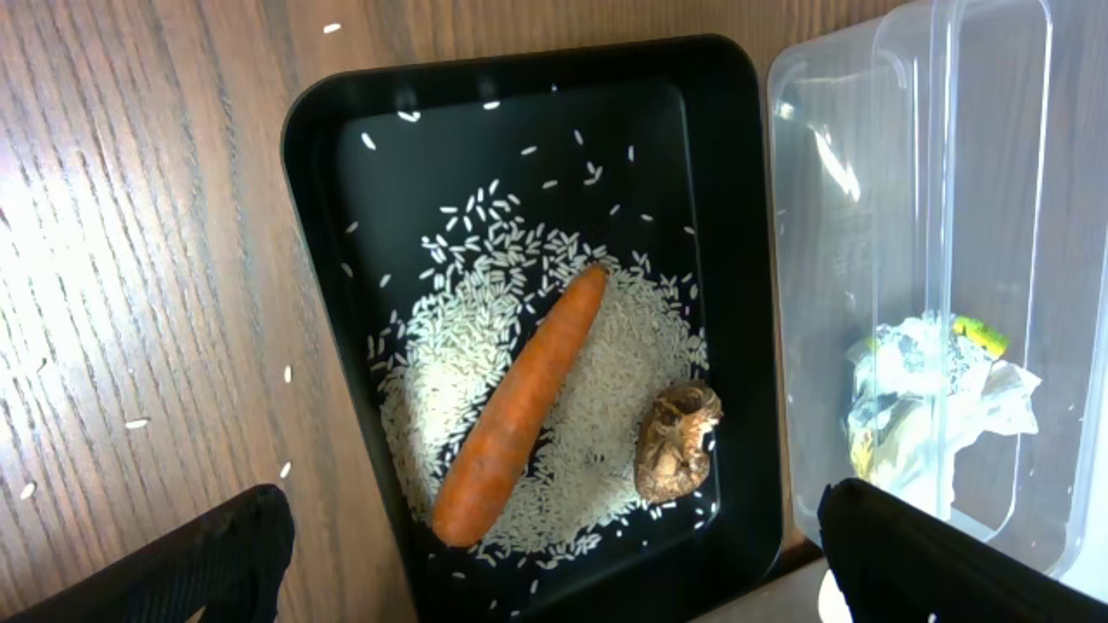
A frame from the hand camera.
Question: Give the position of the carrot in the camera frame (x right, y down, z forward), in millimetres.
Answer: (-28, 62, 235)

